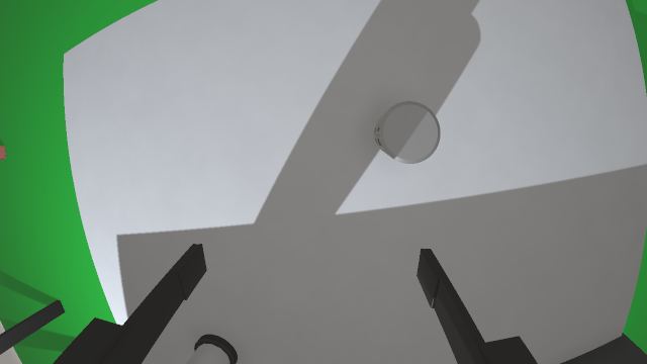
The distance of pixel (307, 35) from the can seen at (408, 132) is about 23.1 cm.
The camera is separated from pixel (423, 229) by 43.7 cm.
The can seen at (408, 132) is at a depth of 30.1 cm.
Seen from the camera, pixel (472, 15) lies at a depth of 37.7 cm.
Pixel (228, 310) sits 50.2 cm from the camera.
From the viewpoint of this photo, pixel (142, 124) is 46.8 cm away.
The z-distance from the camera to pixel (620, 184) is 37.6 cm.
